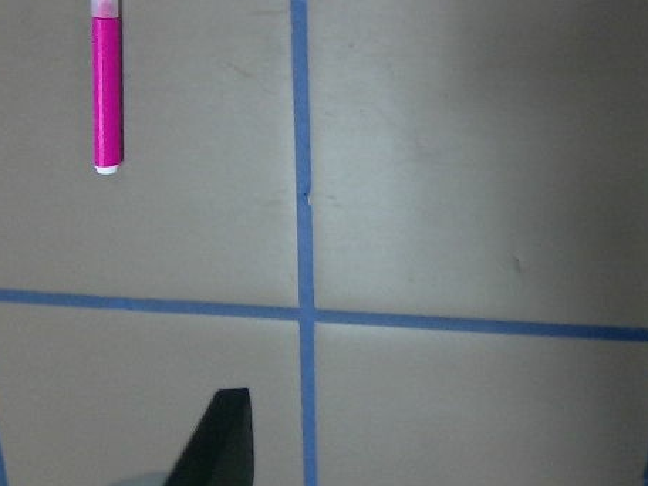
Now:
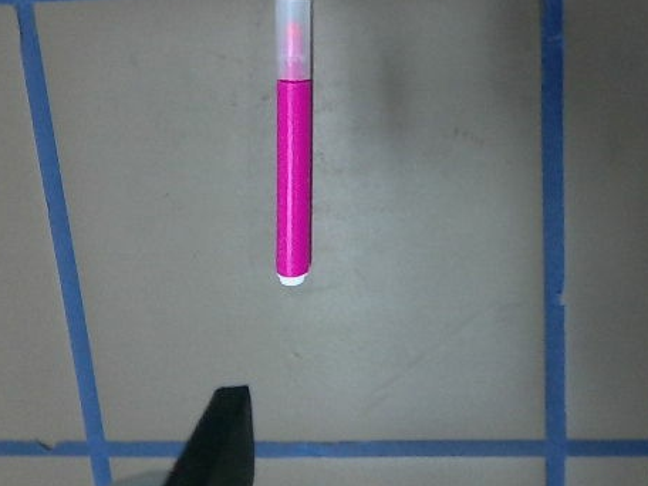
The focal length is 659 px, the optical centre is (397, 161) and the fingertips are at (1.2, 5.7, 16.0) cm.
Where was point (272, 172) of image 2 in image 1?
[89, 86]
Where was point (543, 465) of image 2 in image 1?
[297, 328]
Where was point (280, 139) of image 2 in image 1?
[95, 62]
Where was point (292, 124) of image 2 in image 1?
[102, 51]
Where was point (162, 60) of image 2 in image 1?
out of view
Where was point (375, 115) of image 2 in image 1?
[169, 48]
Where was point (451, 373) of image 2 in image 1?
[229, 250]
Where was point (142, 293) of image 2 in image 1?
out of view
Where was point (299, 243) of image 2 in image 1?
[110, 142]
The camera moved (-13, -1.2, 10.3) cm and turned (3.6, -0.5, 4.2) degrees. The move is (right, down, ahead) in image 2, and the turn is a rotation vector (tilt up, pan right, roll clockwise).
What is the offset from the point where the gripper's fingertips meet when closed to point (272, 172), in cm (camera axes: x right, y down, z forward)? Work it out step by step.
In image 1: (89, 86)
Lens distortion: small
With the camera's turn undone = (89, 86) rotated by (-3.6, 0.5, -4.2) degrees = (94, 150)
Disparity in x = 94 - 272 = -178 px
Pixels from centre = 94 - 397 = -303 px
Depth = (focal length × move right - pixels from centre × move ahead) / disparity = (659 × (-13) - (-303) × 10.3) / (-178) = (-8567 - (-3120.9)) / (-178) = -5446.1 / (-178) = 30.6 cm
Right of the camera = (x - centre x) × depth / focal length = (272 - 397) × 30.6 / 659 = -5.8 cm
Down from the camera = (y - centre y) × depth / focal length = (172 - 161) × 30.6 / 659 = 0.5 cm
Offset = (right, down, depth) - fingertips = (-5.8, 0.5, 30.6) - (1.2, 5.7, 16.0) = (-7.0, -5.2, 14.6) cm
Between the fingers? no
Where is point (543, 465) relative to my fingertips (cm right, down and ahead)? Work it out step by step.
In image 1: (297, 328)
Lens distortion: small
With the camera's turn undone = (297, 328) rotated by (-3.6, 0.5, -4.2) degrees = (315, 379)
Disparity in x = 315 - 543 = -228 px
Pixels from centre = 315 - 397 = -82 px
Depth = (focal length × move right - pixels from centre × move ahead) / disparity = (659 × (-13) - (-82) × 10.3) / (-228) = (-8567 - (-844.6)) / (-228) = -7722.4 / (-228) = 33.9 cm
Right of the camera = (x - centre x) × depth / focal length = (543 - 397) × 33.9 / 659 = 7.5 cm
Down from the camera = (y - centre y) × depth / focal length = (465 - 161) × 33.9 / 659 = 15.6 cm
Offset = (right, down, depth) - fingertips = (7.5, 15.6, 33.9) - (1.2, 5.7, 16.0) = (6.3, 9.9, 17.9) cm
Between the fingers? no
